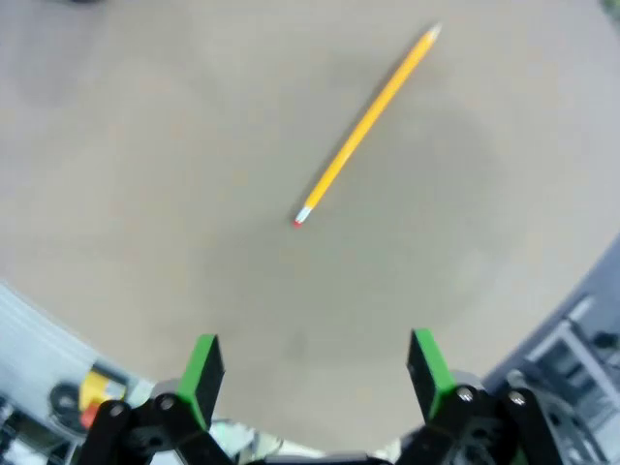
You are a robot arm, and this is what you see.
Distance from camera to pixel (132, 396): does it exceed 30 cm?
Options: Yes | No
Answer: Yes
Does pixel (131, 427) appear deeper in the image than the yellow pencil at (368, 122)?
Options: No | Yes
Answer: No
